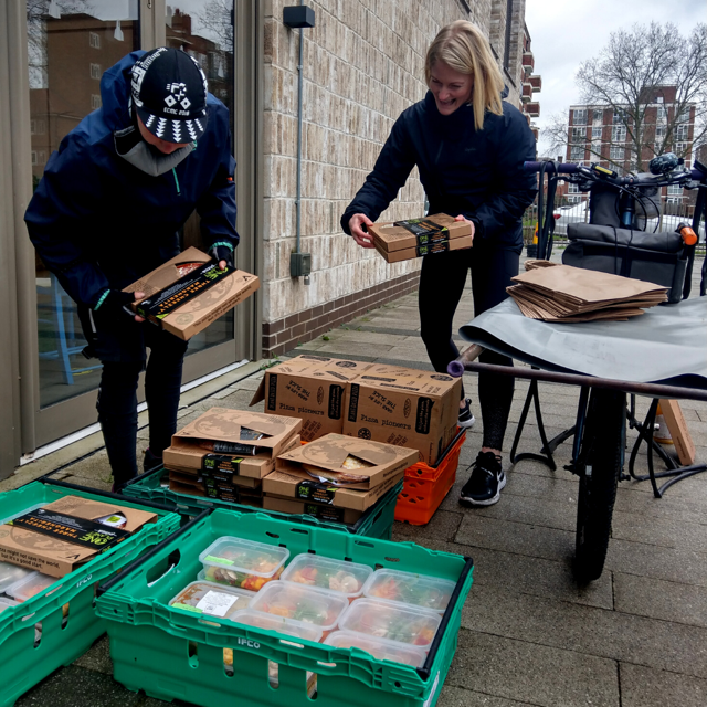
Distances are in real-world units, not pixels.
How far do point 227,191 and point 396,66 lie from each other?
675 cm

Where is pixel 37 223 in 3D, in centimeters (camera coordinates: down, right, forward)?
(-44, -107, 238)

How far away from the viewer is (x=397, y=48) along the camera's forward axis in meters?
8.84

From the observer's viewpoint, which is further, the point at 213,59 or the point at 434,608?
the point at 213,59

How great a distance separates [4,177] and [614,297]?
2.56 m

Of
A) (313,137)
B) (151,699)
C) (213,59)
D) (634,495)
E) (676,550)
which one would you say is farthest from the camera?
(313,137)

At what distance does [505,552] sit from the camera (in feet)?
9.14

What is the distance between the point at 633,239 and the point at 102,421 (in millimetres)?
2334

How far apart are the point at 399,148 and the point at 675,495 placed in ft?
7.02

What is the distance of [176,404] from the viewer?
3084 millimetres

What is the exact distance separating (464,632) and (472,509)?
95cm

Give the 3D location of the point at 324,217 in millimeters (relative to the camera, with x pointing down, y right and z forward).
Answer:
(-1276, -274, 6609)

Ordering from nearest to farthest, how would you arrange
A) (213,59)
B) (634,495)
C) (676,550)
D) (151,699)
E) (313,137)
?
(151,699) → (676,550) → (634,495) → (213,59) → (313,137)

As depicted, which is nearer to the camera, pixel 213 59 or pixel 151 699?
pixel 151 699

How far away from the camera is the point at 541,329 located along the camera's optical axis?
2088 mm

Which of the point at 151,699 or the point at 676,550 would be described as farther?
the point at 676,550

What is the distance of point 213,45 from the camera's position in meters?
4.95

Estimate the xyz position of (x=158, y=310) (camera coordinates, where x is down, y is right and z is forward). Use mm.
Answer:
(-147, -674, 2443)

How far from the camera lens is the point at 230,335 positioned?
5406mm

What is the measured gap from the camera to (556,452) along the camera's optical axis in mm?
3984

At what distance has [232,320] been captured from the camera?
5.41m

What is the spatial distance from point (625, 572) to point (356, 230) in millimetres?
1777

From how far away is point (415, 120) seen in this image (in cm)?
326
